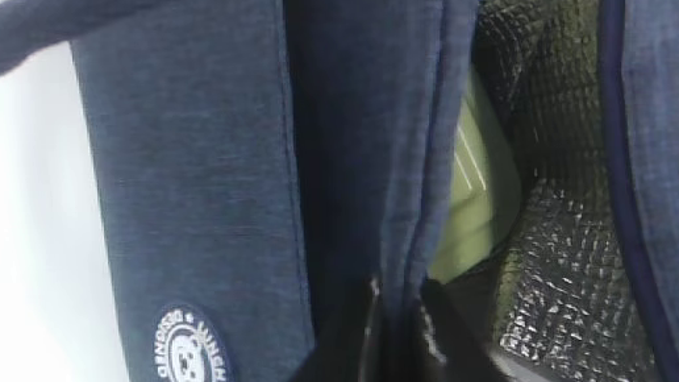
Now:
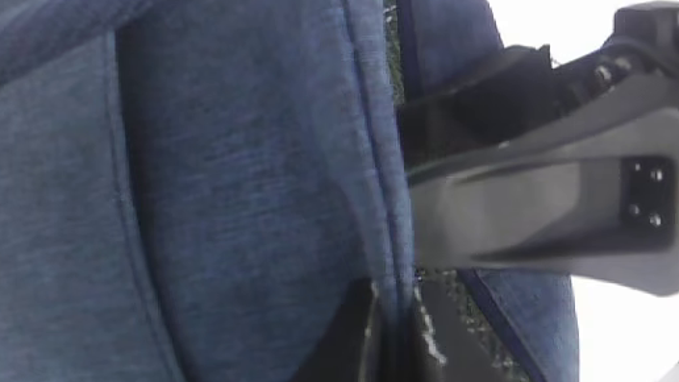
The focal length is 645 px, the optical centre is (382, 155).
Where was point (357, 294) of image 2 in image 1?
on the gripper
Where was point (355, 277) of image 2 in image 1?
moved
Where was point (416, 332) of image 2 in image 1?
on the gripper
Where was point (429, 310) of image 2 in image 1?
on the gripper
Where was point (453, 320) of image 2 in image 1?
on the gripper
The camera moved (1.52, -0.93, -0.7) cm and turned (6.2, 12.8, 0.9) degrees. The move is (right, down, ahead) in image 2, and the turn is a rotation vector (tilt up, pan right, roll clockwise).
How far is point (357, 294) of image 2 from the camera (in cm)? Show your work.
Same point in image 1: it moves with the camera, so can't triangulate
Estimated depth ~ 10.8 cm
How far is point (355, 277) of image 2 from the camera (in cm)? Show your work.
Same point in image 1: it moved, so can't triangulate
Estimated depth ~ 12.0 cm
